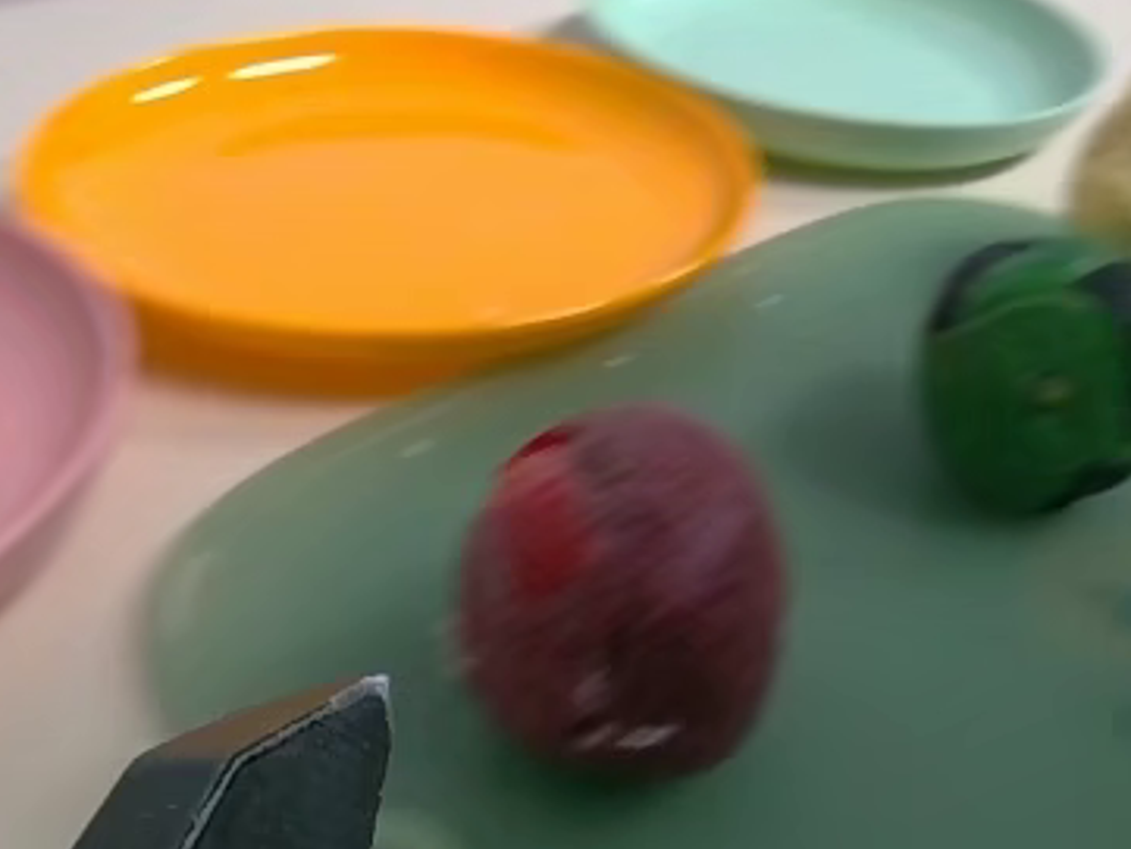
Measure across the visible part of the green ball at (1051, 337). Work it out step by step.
Physical size ≈ 5.5 cm
Edges: (1051, 239), (1051, 509)
Size in pixels = 509 - 239 = 270 px
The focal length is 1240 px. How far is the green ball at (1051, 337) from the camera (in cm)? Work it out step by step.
Distance from the camera = focal length * physical size / size in pixels = 1240 * 5.5 / 270 = 25.3 cm
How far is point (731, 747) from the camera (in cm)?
19.6
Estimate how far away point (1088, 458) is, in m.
0.254
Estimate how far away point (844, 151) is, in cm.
39.8
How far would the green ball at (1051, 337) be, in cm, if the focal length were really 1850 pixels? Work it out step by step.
Distance from the camera = focal length * physical size / size in pixels = 1850 * 5.5 / 270 = 37.7 cm
